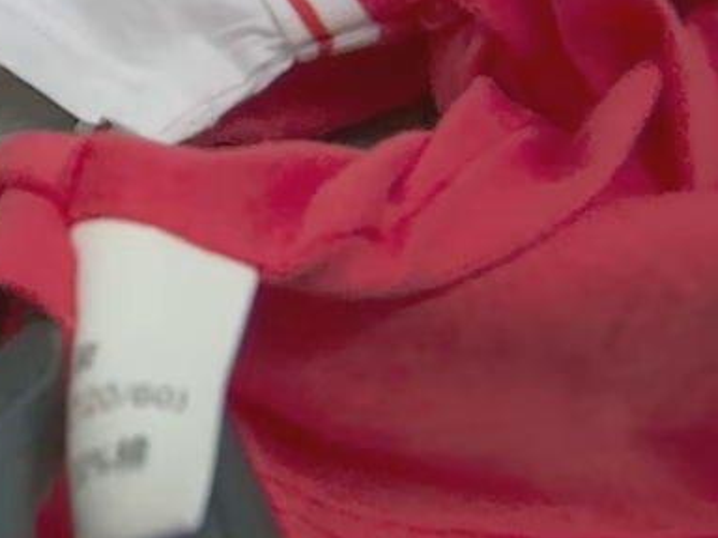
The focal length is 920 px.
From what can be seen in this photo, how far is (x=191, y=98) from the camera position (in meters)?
0.22

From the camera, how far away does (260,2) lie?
0.730 ft

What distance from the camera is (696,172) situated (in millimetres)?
183

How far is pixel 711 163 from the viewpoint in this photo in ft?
0.61

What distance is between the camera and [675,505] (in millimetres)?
200

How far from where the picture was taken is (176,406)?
0.236 feet

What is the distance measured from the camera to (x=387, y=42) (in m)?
0.24

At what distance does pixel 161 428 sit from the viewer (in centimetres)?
7.0

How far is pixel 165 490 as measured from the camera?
0.218 feet
